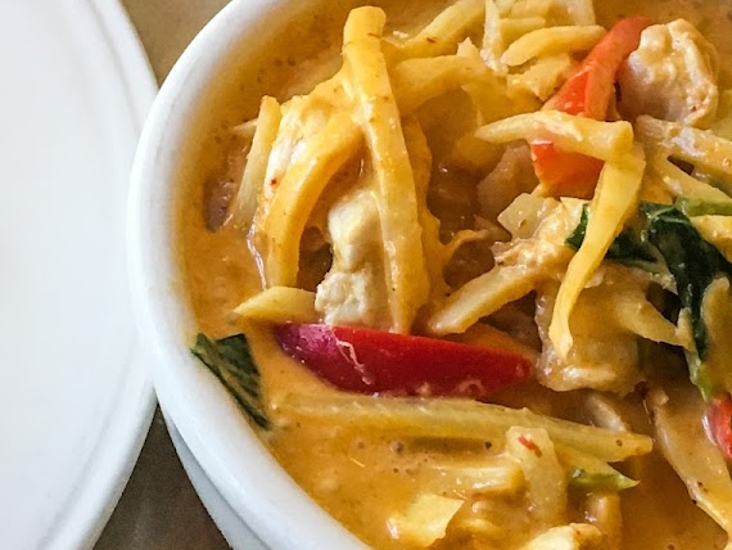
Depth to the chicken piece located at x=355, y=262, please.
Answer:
That's 0.397 m.
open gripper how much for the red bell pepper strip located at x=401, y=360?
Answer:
0.010 m
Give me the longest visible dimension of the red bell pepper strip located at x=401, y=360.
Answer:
It's about 0.042 m long.
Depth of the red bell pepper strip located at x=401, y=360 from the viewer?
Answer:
It's roughly 0.389 m from the lens.
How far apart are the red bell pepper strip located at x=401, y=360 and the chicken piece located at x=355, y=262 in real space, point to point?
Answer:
They're about 0.019 m apart.
